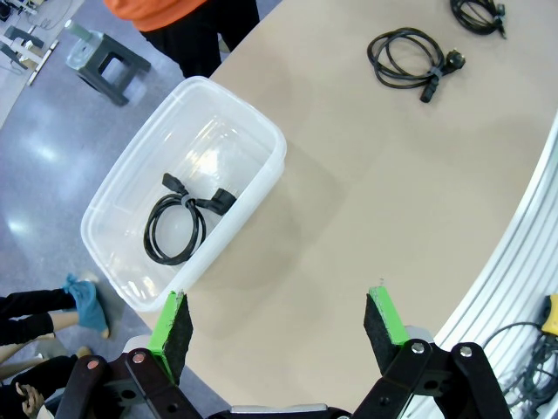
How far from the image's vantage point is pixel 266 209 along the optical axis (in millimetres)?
513

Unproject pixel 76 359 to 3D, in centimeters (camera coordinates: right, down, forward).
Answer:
(-120.8, 86.1, 148.3)

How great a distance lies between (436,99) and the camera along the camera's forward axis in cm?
47.4

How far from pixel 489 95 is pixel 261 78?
1.392 feet

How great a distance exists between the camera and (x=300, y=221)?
0.498 m

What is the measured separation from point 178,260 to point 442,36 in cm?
63.8

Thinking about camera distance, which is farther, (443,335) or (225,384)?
(443,335)

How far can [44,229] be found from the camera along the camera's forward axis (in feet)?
5.788

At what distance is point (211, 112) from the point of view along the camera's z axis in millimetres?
520

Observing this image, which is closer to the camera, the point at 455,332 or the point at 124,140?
the point at 455,332

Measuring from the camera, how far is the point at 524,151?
1.397 ft

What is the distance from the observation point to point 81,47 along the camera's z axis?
4.545 feet

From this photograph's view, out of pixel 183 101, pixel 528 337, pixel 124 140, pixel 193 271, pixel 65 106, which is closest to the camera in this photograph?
pixel 193 271

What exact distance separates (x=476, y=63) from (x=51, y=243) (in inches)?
91.35

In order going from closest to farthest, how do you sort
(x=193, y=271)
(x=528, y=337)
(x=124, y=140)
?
(x=193, y=271) < (x=528, y=337) < (x=124, y=140)

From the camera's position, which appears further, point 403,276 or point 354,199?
point 354,199

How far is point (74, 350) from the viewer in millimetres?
1597

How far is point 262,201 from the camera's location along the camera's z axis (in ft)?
1.692

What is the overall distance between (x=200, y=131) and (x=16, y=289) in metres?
2.370

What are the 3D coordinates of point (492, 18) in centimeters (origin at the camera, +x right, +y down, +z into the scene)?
(45.3, -41.5, 46.3)

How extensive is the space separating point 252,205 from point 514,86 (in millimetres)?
536

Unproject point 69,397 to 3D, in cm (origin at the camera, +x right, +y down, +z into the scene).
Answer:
(-6.3, 5.5, 6.9)

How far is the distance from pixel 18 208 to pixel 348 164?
2544 mm
